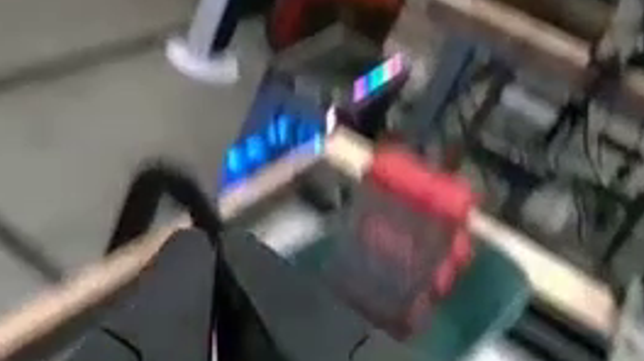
How far into the scene is pixel (x=159, y=132), counting from the camera? Round it. Write numbers in words.
eight feet
What's the depth of pixel (x=469, y=118) in this frame? Round it. Write numbers in words.
nine feet
From pixel (x=508, y=108), how far is pixel (x=540, y=74)? Round it. Write numbers in words.
four feet
Is pixel (x=508, y=108) nearer the camera than pixel (x=196, y=130) is?
no
